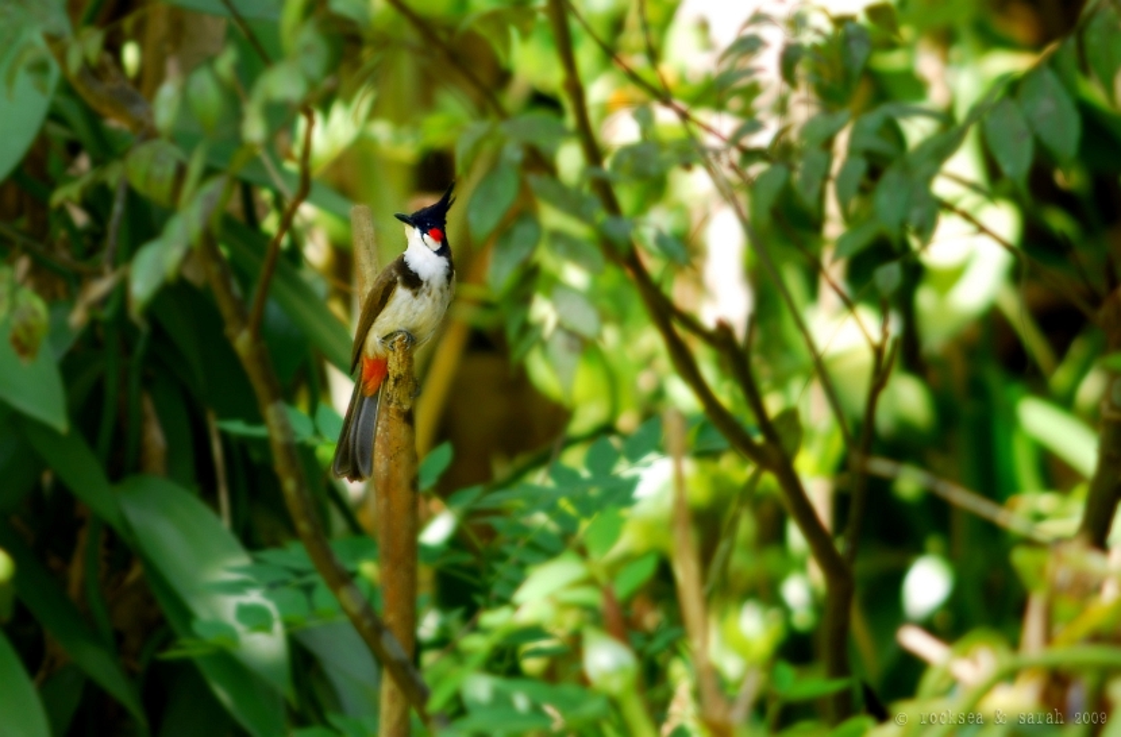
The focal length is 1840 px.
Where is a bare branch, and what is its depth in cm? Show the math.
Location: (284, 227)
Opposite edges: (251, 335), (314, 114)
Size in the image = sqrt((314 - 251)^2 + (335 - 114)^2) = 230 px
Physical size ≈ 14.1 cm
Distance from the camera = focal length * physical size / size in the image = 1840 * 14.1 / 230 = 112.8 cm
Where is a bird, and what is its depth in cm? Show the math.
Location: (388, 317)
Opposite edges: (339, 477), (453, 182)
Size in the image = sqrt((453 - 339)^2 + (477 - 182)^2) = 316 px
Physical size ≈ 18.4 cm
Distance from the camera = focal length * physical size / size in the image = 1840 * 18.4 / 316 = 107.1 cm
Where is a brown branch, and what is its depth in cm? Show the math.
Location: (280, 432)
Opposite edges: (64, 65), (431, 724)
Size in the image = sqrt((431 - 64)^2 + (724 - 65)^2) = 754 px
Physical size ≈ 44.9 cm
Distance from the camera = focal length * physical size / size in the image = 1840 * 44.9 / 754 = 109.6 cm
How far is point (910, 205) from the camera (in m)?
1.281
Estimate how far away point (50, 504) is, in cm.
167.1
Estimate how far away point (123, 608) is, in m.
1.667
